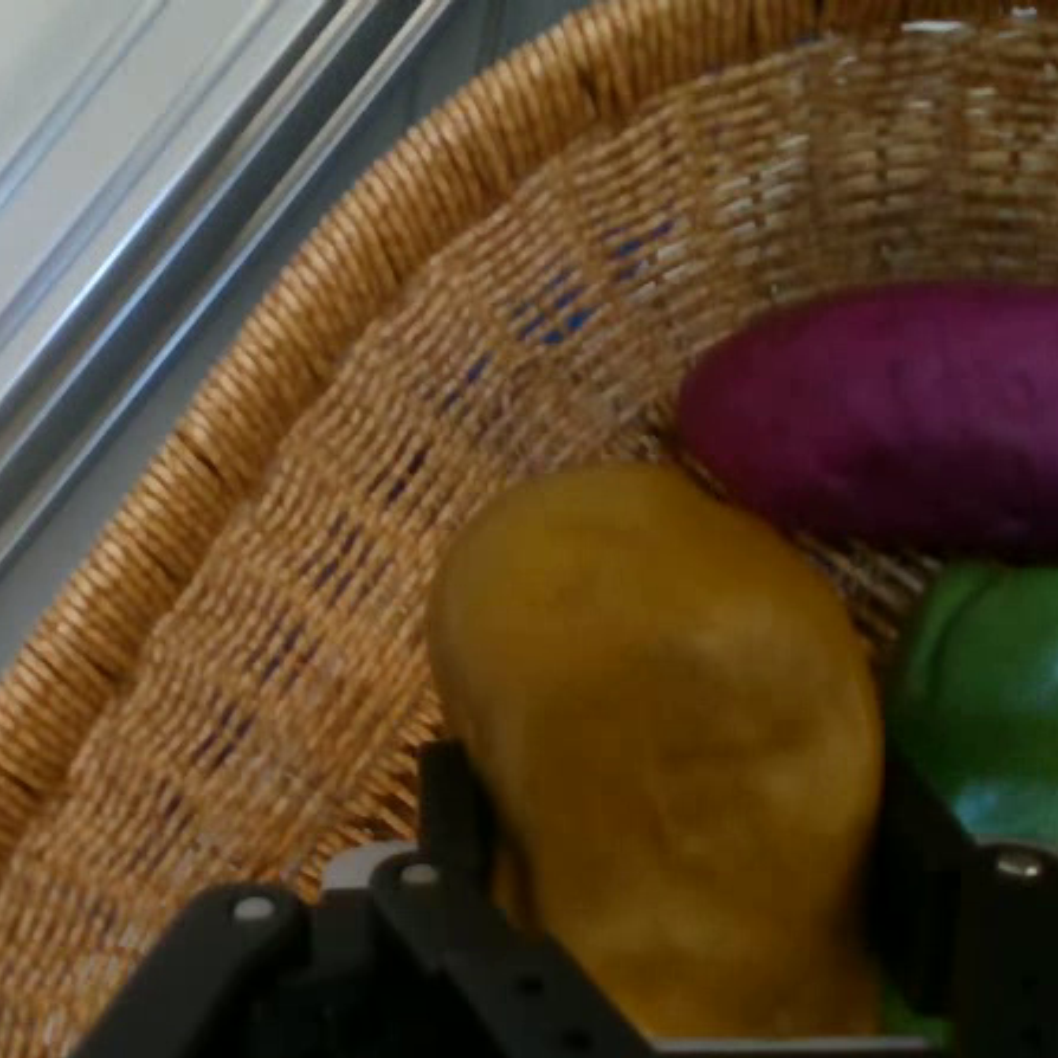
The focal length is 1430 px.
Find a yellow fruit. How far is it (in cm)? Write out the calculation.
Location: (663, 734)
Edges: (467, 749), (881, 749)
Size in pixels = 881 - 467 = 414 px
Real size ≈ 4.7 cm
Depth = focal length * real size / size in pixels = 1430 * 4.7 / 414 = 16.2 cm
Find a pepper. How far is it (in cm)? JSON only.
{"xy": [1033, 725], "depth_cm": 21.7}
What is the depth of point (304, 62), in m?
0.353
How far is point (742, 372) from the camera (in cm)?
26.5
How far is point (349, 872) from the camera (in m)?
0.153
